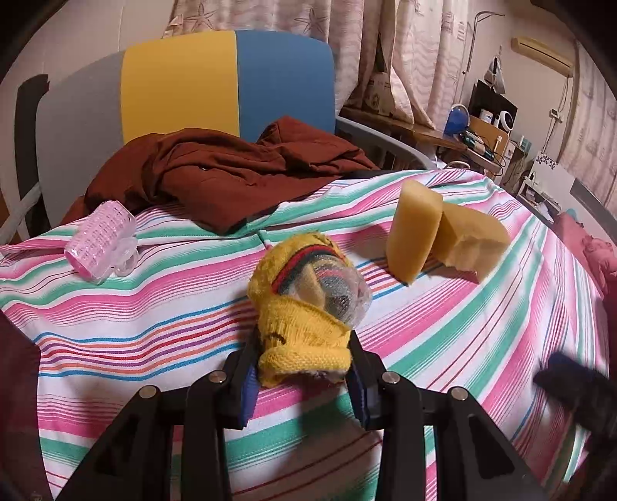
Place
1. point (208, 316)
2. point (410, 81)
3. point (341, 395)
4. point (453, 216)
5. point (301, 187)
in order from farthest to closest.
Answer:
point (410, 81) > point (301, 187) > point (453, 216) > point (208, 316) > point (341, 395)

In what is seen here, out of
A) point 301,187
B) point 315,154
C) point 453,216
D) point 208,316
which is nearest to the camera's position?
point 208,316

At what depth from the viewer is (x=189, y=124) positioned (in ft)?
1.832

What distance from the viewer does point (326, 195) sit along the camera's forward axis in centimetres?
23.2

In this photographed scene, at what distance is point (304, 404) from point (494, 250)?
0.662 ft

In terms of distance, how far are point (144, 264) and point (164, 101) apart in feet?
2.136

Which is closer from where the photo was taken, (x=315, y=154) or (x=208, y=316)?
(x=208, y=316)

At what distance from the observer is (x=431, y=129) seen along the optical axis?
0.967 meters

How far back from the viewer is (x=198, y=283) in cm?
14.9

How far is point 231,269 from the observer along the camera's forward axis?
0.526 ft

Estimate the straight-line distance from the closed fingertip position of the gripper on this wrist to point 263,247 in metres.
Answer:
0.078

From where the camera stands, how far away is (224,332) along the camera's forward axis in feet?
0.415

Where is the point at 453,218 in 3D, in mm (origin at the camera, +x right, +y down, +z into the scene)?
(124, -42, 165)

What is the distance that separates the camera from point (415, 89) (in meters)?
0.886

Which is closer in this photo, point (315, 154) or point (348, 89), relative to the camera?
point (315, 154)

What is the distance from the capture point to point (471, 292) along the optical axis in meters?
0.177

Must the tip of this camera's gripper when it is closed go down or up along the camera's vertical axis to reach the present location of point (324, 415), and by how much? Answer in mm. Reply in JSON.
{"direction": "down", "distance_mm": 36}

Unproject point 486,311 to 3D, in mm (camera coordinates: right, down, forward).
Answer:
(162, 37, 162)

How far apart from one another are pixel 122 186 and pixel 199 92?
0.567 m

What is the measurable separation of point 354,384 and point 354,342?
0.020 meters

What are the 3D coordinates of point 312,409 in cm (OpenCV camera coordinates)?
(0.5, 6.8, 10.1)

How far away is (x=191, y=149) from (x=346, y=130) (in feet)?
2.484

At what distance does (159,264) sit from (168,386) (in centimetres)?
9.6

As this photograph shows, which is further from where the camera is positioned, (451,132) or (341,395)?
(451,132)

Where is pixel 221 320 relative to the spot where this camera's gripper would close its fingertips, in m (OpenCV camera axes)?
(-0.048, -0.005, 0.001)

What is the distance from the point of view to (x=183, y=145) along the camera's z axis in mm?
177

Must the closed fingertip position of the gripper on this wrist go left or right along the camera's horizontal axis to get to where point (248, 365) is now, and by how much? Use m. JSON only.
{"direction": "left", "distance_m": 0.020}
